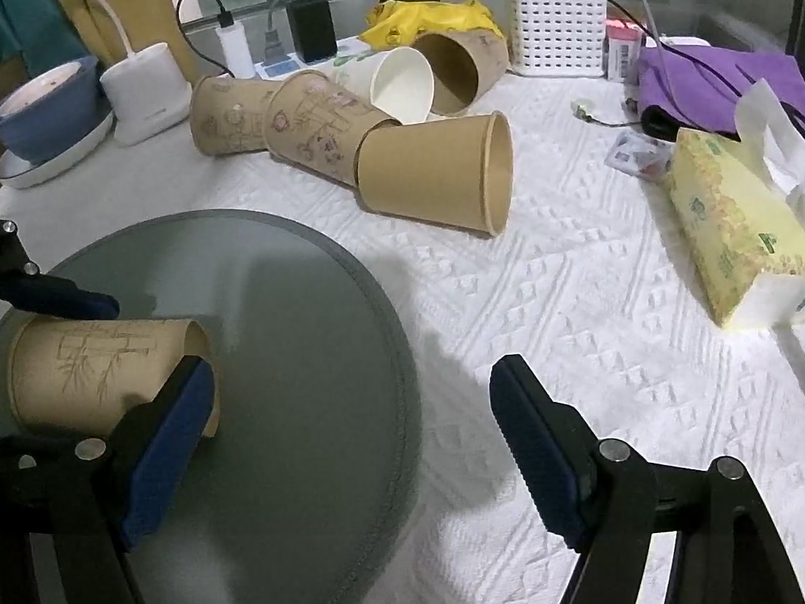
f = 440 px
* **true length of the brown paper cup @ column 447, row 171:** 9.1cm
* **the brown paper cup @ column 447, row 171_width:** 5.5cm
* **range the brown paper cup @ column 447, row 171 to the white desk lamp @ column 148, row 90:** 37.9cm
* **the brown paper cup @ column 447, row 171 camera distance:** 21.9cm
